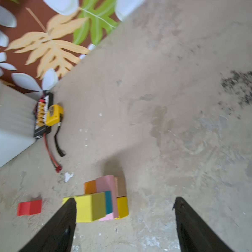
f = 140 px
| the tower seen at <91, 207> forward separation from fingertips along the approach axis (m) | 0.057 |
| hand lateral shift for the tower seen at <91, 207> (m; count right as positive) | -0.040 |
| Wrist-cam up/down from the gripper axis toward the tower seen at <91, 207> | down |
